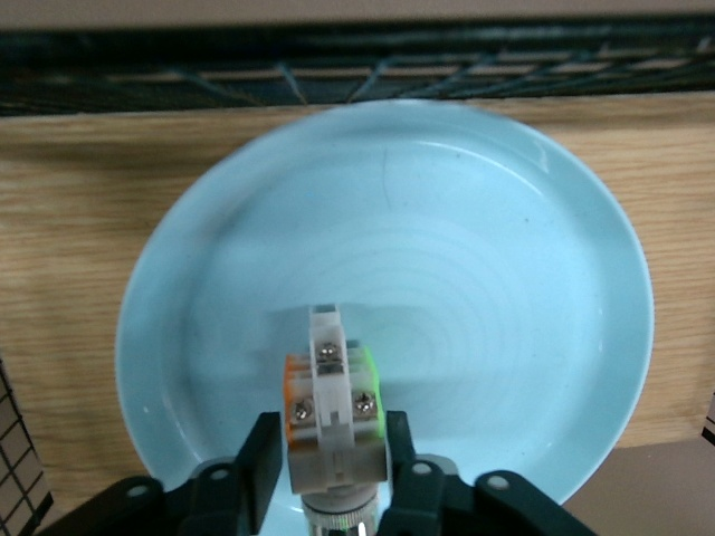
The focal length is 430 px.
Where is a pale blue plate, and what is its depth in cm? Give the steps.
Position in the image: (480, 290)
Opposite edges: (128, 287), (652, 308)
Size in the image = √((652 − 128)² + (308 − 287)²) = 524 px
Actual size ≈ 18.1 cm
Depth = focal length × actual size ÷ size in the image = 430 × 18.1 ÷ 524 = 14.9 cm
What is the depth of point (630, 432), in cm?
19.6
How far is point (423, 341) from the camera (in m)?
0.166
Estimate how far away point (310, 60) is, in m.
0.073
